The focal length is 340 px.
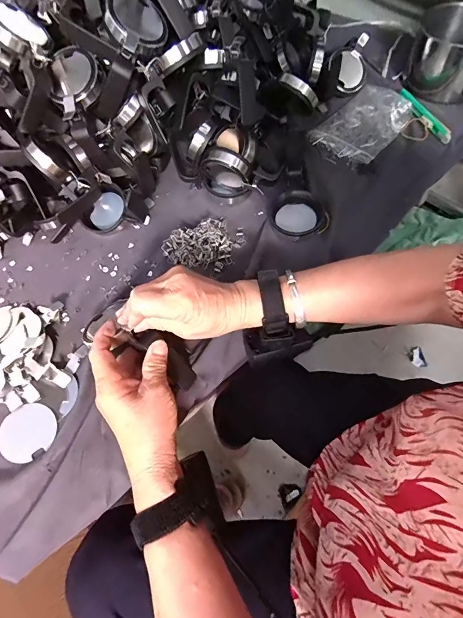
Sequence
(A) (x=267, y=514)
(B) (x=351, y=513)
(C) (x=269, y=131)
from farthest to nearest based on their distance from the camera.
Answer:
1. (A) (x=267, y=514)
2. (C) (x=269, y=131)
3. (B) (x=351, y=513)

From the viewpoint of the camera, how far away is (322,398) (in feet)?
1.59

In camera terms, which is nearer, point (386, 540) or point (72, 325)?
point (386, 540)

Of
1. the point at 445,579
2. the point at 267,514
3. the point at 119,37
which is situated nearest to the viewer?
the point at 445,579

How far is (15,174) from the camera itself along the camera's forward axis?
434mm

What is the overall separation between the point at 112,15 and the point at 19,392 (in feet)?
1.36

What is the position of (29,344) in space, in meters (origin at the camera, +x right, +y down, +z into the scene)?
(-0.229, 0.039, 0.391)

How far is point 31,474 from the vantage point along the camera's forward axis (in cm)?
34.3

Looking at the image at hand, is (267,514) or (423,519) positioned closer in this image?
(423,519)

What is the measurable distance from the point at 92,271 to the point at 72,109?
0.19m

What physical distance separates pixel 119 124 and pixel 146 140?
0.145ft

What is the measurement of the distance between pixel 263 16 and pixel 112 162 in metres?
0.31

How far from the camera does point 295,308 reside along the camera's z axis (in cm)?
34.3

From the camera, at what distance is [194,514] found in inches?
11.10

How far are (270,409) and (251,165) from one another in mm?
337

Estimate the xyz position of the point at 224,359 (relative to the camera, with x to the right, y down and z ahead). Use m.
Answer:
(-0.008, 0.056, 0.391)

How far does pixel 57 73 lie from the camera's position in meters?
0.40

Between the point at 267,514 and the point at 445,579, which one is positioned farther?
the point at 267,514

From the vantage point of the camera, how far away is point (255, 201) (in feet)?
1.59

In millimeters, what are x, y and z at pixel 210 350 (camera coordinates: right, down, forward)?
(-24, 46, 388)

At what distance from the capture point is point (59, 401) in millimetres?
375

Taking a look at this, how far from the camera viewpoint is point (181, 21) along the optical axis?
375 mm

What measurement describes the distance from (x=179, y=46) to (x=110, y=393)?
39.1 cm
